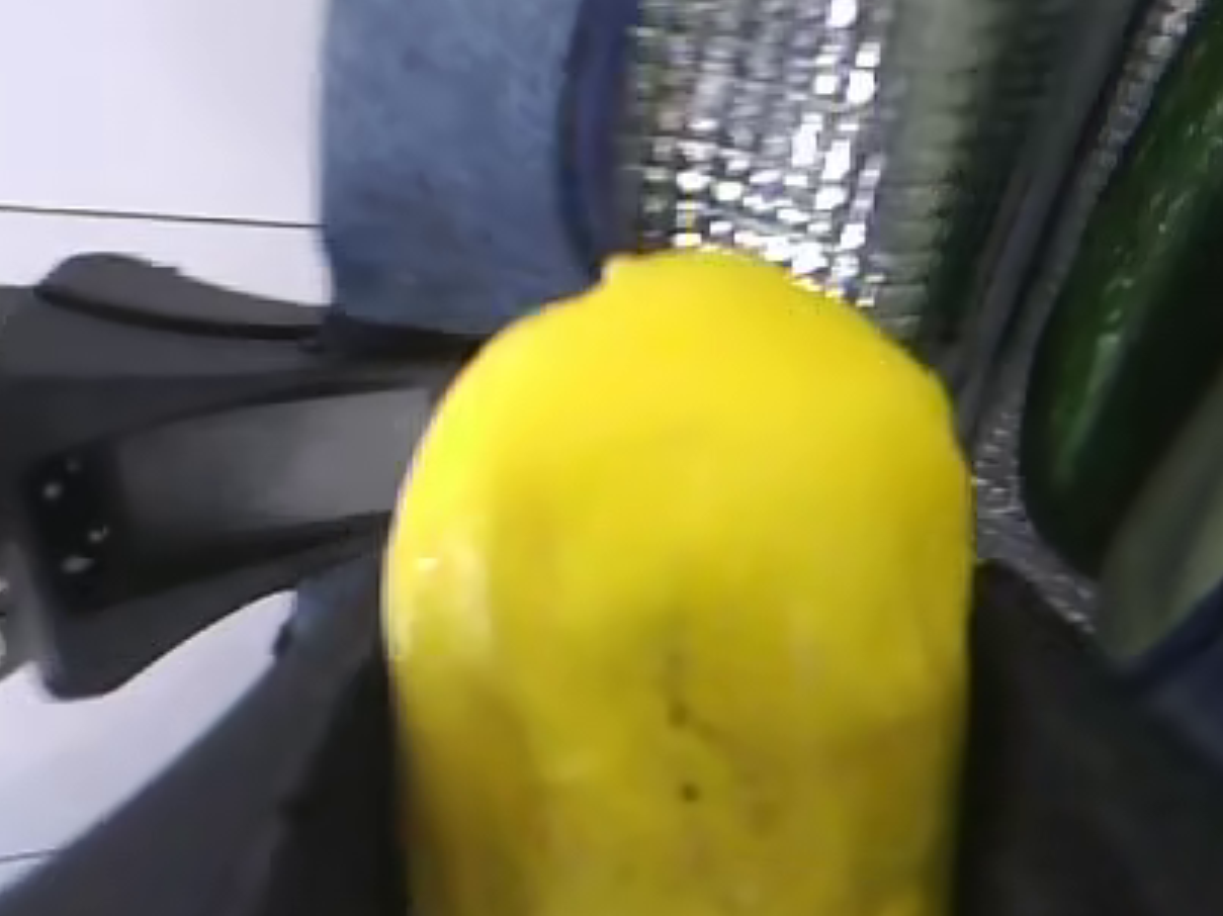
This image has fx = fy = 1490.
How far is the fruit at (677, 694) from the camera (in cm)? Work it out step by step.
Physical size ≈ 4.0 cm
Opposite edges: (392, 694), (969, 694)
Size in pixels = 969 - 392 = 577 px
Distance = focal length · physical size / size in pixels = 1490 · 4.0 / 577 = 10.3 cm
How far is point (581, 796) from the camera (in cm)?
9.6
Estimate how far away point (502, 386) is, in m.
0.10
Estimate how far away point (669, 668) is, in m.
0.09
